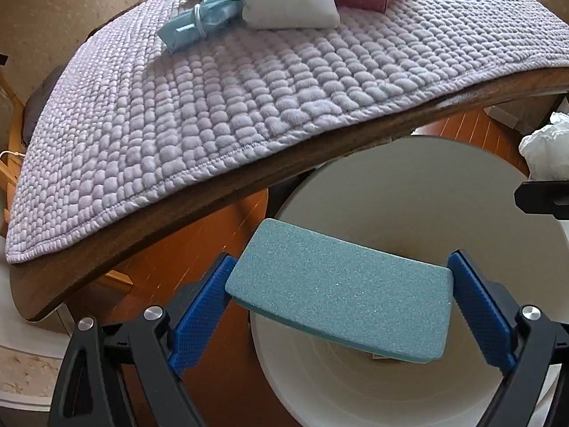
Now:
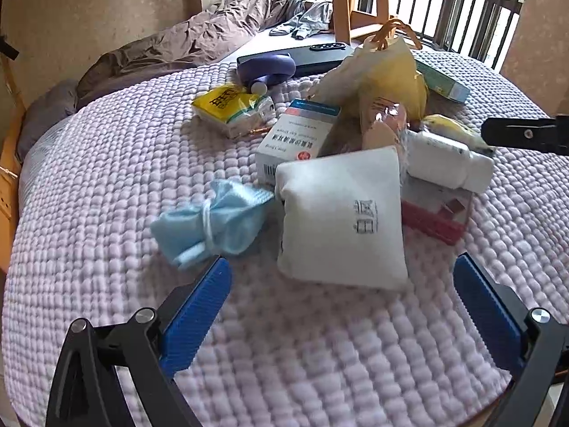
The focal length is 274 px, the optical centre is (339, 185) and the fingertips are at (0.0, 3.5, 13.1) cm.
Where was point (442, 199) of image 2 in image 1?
out of view
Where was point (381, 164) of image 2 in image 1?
out of view
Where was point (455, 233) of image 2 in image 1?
out of view
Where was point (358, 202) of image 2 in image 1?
out of view
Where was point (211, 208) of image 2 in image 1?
[200, 5]
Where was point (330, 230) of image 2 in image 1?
out of view
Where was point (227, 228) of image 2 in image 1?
[210, 11]
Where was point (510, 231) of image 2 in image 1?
[440, 12]
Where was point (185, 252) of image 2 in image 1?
[181, 28]
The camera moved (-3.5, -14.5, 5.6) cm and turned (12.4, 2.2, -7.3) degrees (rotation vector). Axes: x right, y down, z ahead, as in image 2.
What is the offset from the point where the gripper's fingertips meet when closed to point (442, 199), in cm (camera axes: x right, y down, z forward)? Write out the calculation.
Match in image 1: out of view, so can't triangulate
Estimated depth ≈ 18.3 cm
Right of the camera ≈ 7.3 cm
Down from the camera ≈ 1.0 cm
Offset = (right, down, depth) − fingertips = (7.3, 1.0, 18.3) − (0.0, 3.5, 13.1) = (7.3, -2.5, 5.2) cm
Would closing now pinch that exact spot? no
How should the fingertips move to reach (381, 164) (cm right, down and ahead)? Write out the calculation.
Match in image 1: out of view, so can't triangulate
Estimated depth ≈ 16.4 cm
Right of the camera = (x − centre x) × depth ÷ focal length = (381 − 339) × 16.4 ÷ 274 = 2.5 cm
Down from the camera = (y − centre y) × depth ÷ focal length = (164 − 185) × 16.4 ÷ 274 = -1.3 cm
Offset = (right, down, depth) − fingertips = (2.5, -1.3, 16.4) − (0.0, 3.5, 13.1) = (2.5, -4.8, 3.3) cm
Would closing now pinch that exact spot? no
